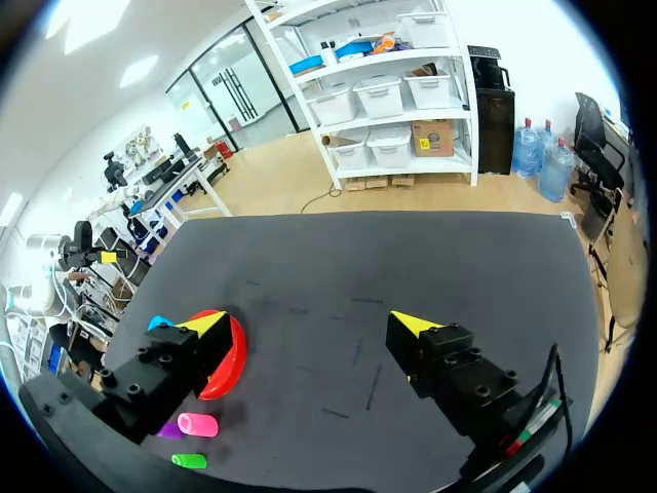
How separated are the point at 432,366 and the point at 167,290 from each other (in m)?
0.648

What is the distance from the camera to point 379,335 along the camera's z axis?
250mm

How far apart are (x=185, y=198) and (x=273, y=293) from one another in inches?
166.19

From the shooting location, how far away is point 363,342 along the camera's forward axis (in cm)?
25.1

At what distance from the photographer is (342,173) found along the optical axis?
1502 millimetres

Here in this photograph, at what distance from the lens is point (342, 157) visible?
4.707 ft

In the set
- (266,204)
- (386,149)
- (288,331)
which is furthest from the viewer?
(266,204)

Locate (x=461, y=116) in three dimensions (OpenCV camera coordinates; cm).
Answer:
(85.8, -73.2, 91.6)

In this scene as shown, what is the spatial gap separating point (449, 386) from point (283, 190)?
213.0cm

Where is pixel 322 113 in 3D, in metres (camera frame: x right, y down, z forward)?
(0.042, -0.823, 1.243)

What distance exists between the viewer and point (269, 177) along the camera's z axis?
245.8 cm

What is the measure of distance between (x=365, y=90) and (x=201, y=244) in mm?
1150

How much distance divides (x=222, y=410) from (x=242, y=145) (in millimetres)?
4561

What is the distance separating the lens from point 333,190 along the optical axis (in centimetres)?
172.6

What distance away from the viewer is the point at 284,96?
2888 millimetres

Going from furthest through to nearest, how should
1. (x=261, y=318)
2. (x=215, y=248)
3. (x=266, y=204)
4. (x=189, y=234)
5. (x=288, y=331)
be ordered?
(x=266, y=204)
(x=189, y=234)
(x=215, y=248)
(x=261, y=318)
(x=288, y=331)

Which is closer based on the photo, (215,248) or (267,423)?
(267,423)

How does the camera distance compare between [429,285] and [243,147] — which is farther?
[243,147]

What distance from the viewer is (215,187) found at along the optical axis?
10.374 ft

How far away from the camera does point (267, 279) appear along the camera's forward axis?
390 mm

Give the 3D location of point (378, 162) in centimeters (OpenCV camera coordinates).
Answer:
(41.5, -52.0, 135.6)

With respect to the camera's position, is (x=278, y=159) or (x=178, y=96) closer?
(x=278, y=159)

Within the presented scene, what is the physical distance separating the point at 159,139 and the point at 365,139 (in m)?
4.561
